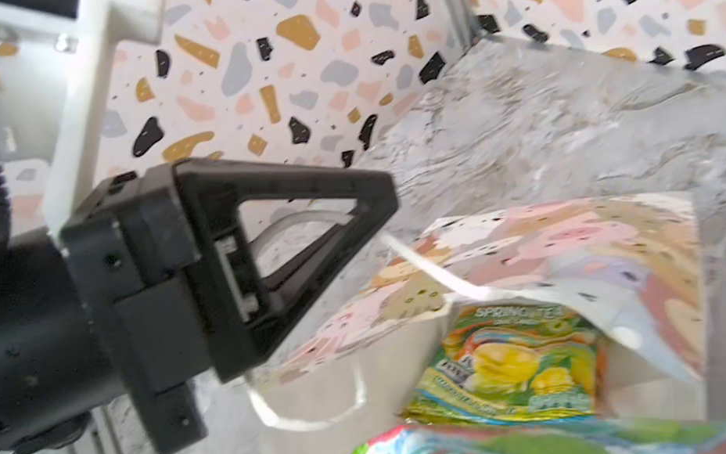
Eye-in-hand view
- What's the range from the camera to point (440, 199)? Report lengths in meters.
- 0.629 m
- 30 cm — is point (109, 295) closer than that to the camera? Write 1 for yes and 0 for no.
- 1
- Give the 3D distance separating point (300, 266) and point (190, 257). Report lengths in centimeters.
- 6.4 cm
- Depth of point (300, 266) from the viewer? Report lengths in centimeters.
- 20.5 cm
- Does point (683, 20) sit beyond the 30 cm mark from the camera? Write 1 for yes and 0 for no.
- 1
